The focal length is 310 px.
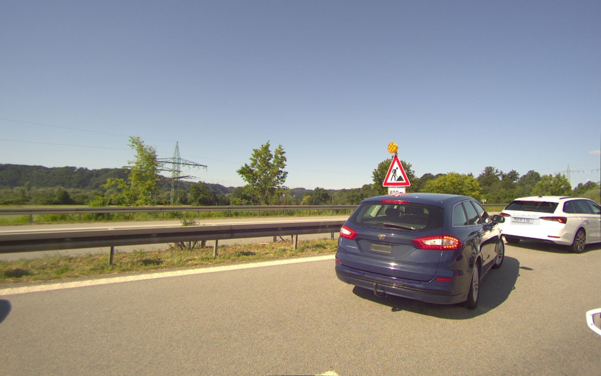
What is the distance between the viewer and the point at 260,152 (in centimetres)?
2804

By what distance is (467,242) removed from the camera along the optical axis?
387 cm

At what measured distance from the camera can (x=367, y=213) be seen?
17.1 feet

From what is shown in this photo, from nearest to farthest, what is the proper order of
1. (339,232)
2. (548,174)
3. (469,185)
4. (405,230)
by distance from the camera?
1. (405,230)
2. (339,232)
3. (469,185)
4. (548,174)

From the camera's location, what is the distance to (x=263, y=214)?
68.4 ft

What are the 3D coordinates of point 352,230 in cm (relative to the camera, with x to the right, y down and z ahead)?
(66, 51, 408)

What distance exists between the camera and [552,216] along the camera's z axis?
8059mm

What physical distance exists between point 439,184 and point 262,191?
29.3 m

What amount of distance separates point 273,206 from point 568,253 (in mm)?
16355

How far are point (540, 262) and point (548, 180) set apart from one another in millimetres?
69488

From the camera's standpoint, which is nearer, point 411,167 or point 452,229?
point 452,229

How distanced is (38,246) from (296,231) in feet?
15.7

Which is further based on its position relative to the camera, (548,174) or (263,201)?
(548,174)

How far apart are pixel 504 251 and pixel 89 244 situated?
30.1ft

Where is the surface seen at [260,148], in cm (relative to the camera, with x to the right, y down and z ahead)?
(-397, -374, 2877)

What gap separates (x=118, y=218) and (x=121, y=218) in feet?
1.10

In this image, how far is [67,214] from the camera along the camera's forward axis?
18449 millimetres

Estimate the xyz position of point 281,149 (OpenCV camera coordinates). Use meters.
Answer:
(-2.02, -3.66, 28.92)

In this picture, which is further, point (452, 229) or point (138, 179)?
point (138, 179)

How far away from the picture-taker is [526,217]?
8480 millimetres

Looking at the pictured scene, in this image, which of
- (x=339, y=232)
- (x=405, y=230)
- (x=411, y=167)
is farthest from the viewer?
(x=411, y=167)

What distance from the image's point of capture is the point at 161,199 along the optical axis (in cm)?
2048

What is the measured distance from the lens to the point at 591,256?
7350 millimetres
